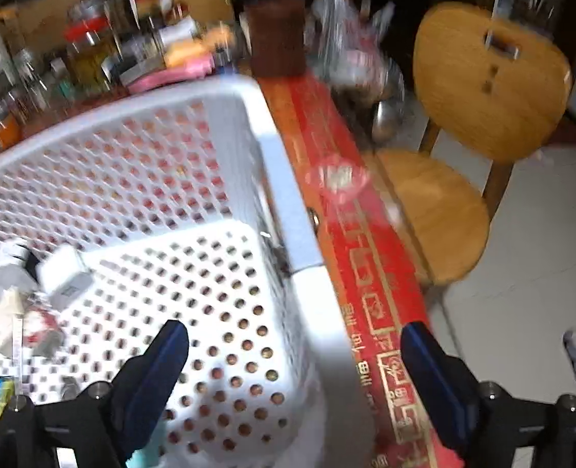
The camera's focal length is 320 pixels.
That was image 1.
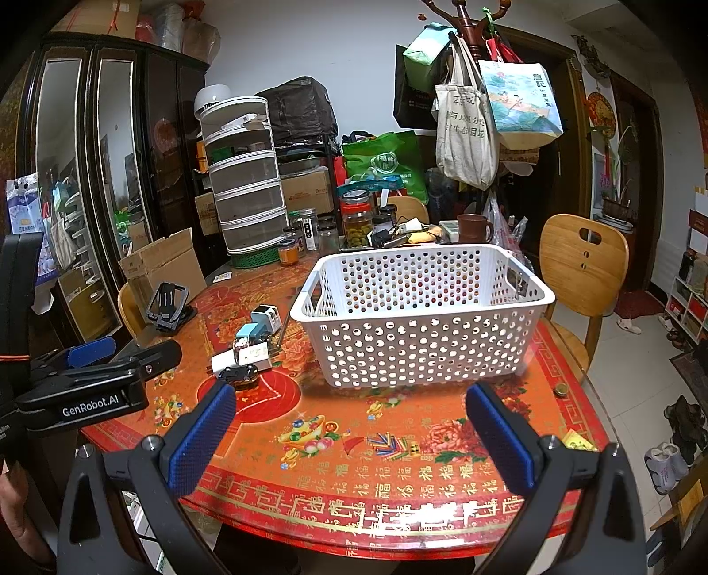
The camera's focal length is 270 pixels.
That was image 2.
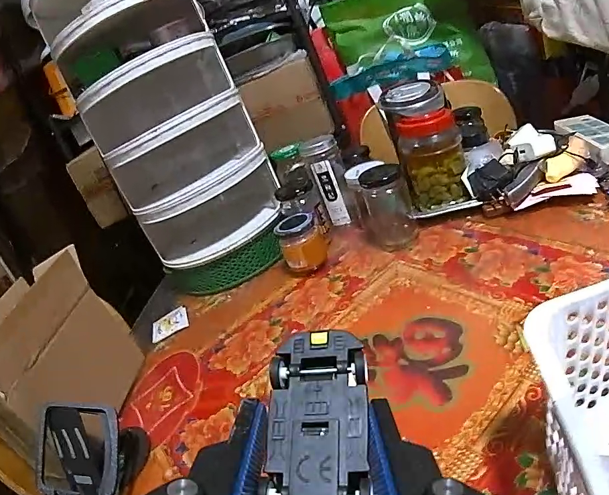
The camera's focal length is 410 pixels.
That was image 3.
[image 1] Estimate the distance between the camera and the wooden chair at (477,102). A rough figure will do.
around 63 centimetres

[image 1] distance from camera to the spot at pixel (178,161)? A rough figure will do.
around 21 centimetres

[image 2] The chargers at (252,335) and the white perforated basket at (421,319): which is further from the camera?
the chargers

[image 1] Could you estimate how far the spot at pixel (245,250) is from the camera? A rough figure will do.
around 24 centimetres

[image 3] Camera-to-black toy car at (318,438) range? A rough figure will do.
around 10 centimetres

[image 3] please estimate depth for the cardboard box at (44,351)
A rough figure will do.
around 40 centimetres

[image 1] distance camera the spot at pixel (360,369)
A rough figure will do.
around 19 centimetres

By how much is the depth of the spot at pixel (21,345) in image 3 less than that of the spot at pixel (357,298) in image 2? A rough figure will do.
13 centimetres

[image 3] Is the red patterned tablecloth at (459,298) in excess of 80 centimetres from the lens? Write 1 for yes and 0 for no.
0

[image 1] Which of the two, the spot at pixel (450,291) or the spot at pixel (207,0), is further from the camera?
the spot at pixel (450,291)

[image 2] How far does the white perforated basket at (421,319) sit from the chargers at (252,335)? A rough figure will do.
around 31 centimetres

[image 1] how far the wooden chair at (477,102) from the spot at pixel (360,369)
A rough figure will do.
around 73 centimetres

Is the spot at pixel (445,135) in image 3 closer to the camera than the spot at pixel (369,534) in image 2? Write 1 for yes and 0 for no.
0

